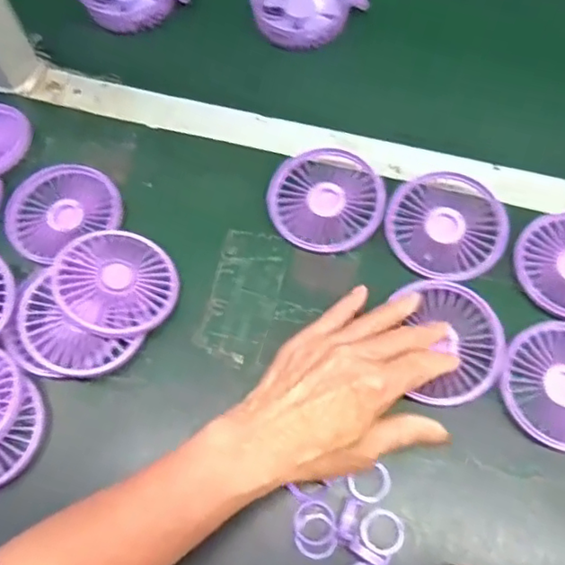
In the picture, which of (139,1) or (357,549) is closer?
(357,549)

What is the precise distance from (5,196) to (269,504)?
32.0 cm

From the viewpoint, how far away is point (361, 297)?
41.7cm

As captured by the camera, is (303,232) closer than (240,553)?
No

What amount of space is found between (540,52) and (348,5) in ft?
1.32

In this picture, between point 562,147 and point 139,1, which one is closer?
point 139,1

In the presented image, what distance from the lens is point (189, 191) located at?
1.635 ft

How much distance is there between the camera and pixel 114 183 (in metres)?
0.50

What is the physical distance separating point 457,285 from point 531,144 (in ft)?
1.70

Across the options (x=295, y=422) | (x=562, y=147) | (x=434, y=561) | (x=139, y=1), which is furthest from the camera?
(x=562, y=147)

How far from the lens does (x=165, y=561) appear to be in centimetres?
33.6

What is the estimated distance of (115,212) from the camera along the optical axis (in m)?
0.48

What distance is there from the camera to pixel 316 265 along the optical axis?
460mm

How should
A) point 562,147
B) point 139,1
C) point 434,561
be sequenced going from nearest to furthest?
1. point 434,561
2. point 139,1
3. point 562,147

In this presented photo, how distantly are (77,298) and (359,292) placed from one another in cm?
20.0

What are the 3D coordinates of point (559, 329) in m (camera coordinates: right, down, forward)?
(0.198, 0.033, 0.426)

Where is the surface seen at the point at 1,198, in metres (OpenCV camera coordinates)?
(-0.228, -0.068, 0.483)

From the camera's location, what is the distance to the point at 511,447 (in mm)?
406

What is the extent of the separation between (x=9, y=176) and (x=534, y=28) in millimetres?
721

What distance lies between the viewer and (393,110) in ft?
2.95

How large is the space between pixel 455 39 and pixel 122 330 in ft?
2.25

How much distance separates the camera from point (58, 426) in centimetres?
43.0

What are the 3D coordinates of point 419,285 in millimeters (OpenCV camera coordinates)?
(101, 2, 437)
